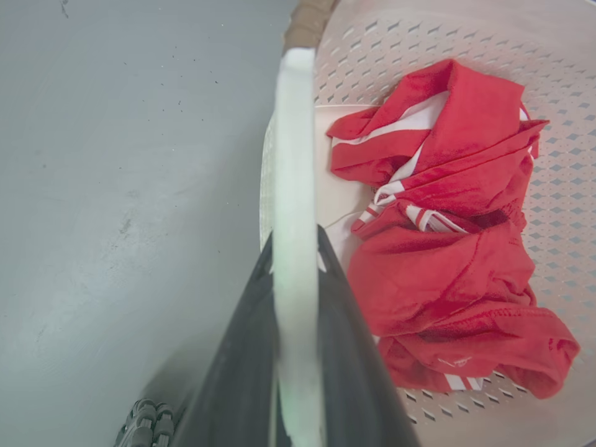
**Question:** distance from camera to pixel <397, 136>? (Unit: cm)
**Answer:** 24.7 centimeters.

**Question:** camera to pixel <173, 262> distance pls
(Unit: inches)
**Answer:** 11.7 inches from the camera.

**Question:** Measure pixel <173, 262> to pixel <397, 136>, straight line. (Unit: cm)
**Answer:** Straight line: 23.6 centimeters.

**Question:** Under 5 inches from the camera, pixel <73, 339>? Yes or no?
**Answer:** no

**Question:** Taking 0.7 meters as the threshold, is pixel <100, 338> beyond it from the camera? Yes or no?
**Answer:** no

